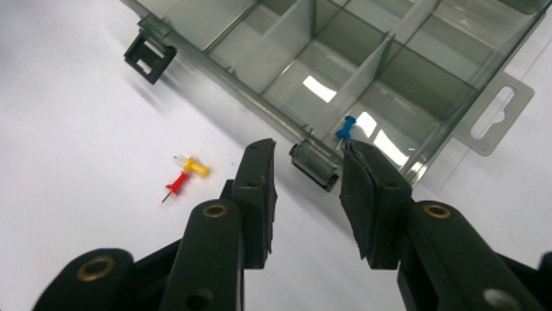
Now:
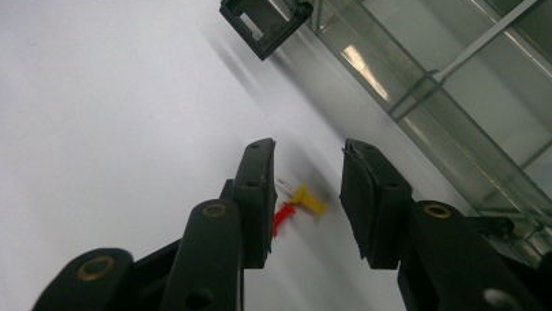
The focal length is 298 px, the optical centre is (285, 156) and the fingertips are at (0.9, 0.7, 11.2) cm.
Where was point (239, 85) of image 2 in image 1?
[150, 106]
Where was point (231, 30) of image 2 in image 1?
[134, 71]
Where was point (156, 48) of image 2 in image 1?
[92, 92]
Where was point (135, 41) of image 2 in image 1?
[79, 90]
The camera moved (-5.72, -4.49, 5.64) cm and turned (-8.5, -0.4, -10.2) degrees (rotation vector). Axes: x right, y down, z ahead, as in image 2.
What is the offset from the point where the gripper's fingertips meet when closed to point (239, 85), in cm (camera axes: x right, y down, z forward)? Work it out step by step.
Match in image 1: (150, 106)
Lens distortion: small
Without the rotation = (150, 106) rotated by (8.5, 0.4, 10.2) degrees = (162, 35)
Shift in x = 162 - 239 = -77 px
Pixels from centre = 162 - 285 = -123 px
Depth = (focal length · move right - pixels from centre · move ahead) / shift = (298 · (-5.72) - (-123) · 5.64) / (-77) = (-1704.56 - (-693.72)) / (-77) = -1010.84 / (-77) = 13.1 cm
Right of the camera = (x - centre x) · depth / focal length = (239 - 285) · 13.1 / 298 = -2.0 cm
Down from the camera = (y - centre y) · depth / focal length = (85 - 156) · 13.1 / 298 = -3.1 cm
Offset = (right, down, depth) - fingertips = (-2.0, -3.1, 13.1) - (0.9, 0.7, 11.2) = (-2.9, -3.8, 1.9) cm
Between the fingers? no
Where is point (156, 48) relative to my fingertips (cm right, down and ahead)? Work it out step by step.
Match in image 1: (92, 92)
Lens distortion: small
Without the rotation = (92, 92) rotated by (8.5, 0.4, 10.2) degrees = (104, 9)
Shift in x = 104 - 156 = -52 px
Pixels from centre = 104 - 285 = -181 px
Depth = (focal length · move right - pixels from centre · move ahead) / shift = (298 · (-5.72) - (-181) · 5.64) / (-52) = (-1704.56 - (-1020.84)) / (-52) = -683.72 / (-52) = 13.1 cm
Right of the camera = (x - centre x) · depth / focal length = (156 - 285) · 13.1 / 298 = -5.7 cm
Down from the camera = (y - centre y) · depth / focal length = (48 - 156) · 13.1 / 298 = -4.7 cm
Offset = (right, down, depth) - fingertips = (-5.7, -4.7, 13.1) - (0.9, 0.7, 11.2) = (-6.6, -5.4, 1.9) cm
Between the fingers? no
